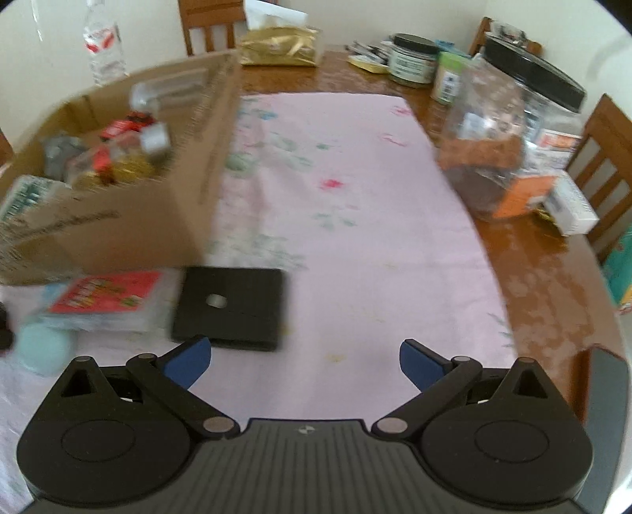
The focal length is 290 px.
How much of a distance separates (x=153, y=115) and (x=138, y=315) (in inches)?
9.64

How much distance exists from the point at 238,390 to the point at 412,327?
10.6 centimetres

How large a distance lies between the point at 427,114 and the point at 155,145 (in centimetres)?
31.2

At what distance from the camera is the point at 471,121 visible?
0.669 ft

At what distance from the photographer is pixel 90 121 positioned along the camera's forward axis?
276 mm

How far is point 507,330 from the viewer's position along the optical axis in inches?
6.37

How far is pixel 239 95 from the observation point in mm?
281

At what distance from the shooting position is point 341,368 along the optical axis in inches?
6.03

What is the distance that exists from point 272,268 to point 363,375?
0.086 meters

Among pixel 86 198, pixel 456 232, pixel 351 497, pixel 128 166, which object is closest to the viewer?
pixel 351 497

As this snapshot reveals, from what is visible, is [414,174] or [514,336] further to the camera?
[414,174]

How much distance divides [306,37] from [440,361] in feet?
1.535

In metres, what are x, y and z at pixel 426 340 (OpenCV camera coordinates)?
(0.070, 0.041, 0.161)

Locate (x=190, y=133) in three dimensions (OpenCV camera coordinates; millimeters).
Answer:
(-66, -78, 144)

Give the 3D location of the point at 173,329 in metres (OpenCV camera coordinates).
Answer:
(-0.078, 0.034, 0.155)

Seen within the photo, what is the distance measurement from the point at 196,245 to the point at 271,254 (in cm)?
5.1

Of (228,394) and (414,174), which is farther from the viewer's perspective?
(414,174)

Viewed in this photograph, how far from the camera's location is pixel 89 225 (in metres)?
0.133

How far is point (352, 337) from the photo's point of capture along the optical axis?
0.163m

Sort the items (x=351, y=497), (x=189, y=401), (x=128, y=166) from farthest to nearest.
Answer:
(x=128, y=166), (x=189, y=401), (x=351, y=497)

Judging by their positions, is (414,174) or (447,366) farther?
(414,174)

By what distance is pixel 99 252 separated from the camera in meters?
0.153

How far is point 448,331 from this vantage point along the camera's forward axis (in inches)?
6.41
